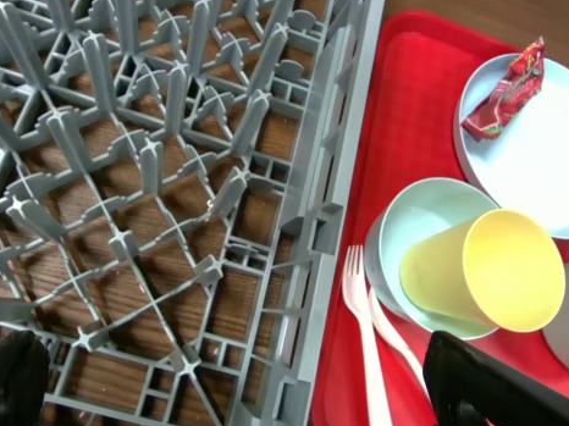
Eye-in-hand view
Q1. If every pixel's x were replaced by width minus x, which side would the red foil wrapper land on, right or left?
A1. left

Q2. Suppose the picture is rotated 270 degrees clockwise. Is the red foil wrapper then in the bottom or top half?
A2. top

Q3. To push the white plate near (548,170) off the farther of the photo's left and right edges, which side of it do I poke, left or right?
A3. right

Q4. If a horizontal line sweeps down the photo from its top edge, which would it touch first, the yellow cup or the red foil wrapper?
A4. the red foil wrapper

